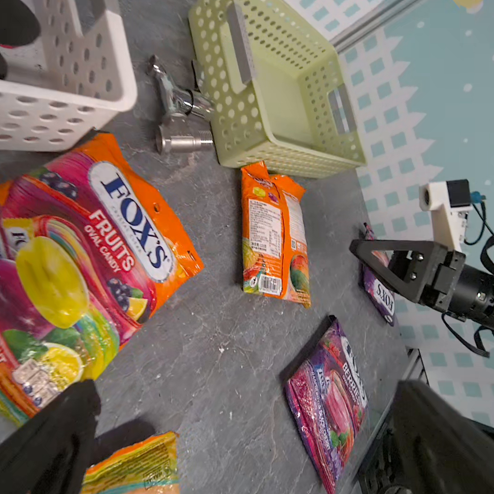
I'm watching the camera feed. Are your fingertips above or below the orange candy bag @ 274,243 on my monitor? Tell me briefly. The fingertips appear below the orange candy bag @ 274,243 in the photo.
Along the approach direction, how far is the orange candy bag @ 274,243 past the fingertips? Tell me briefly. The orange candy bag @ 274,243: 25.8 cm.
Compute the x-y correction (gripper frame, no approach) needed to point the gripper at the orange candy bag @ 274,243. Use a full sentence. It's 4.1 cm right and 9.8 cm down in the gripper's frame.
